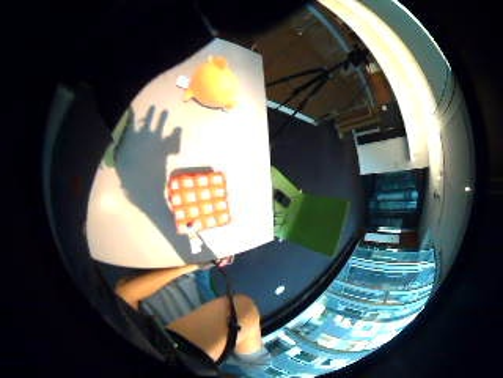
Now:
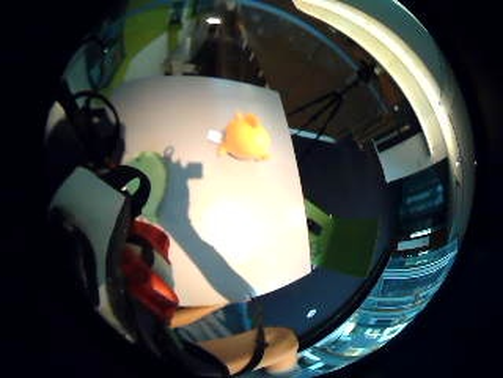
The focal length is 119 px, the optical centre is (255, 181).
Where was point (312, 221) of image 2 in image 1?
[280, 193]
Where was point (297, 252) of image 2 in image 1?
[261, 214]
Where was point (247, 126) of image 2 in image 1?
[215, 69]
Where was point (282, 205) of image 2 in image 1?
[246, 160]
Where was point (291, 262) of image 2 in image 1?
[254, 224]
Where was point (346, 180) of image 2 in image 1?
[320, 162]
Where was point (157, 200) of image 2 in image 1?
[116, 145]
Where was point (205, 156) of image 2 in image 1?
[169, 101]
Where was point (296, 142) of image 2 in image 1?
[274, 116]
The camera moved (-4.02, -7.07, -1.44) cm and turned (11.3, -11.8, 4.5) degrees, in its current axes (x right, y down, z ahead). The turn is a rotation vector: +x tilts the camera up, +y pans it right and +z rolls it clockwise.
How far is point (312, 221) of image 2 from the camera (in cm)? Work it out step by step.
In image 1: (280, 193)
Lens distortion: small
With the camera's turn undone = (280, 193) rotated by (-11.3, 11.8, -4.5) degrees = (311, 216)
Shift in y = 216 − 221 = -5 px, too small to triangulate
Depth by eye ≈ 72.2 cm
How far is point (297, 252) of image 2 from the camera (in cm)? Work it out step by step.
In image 1: (261, 214)
Lens distortion: too large to triangulate
Depth by eye ≈ 35.3 cm
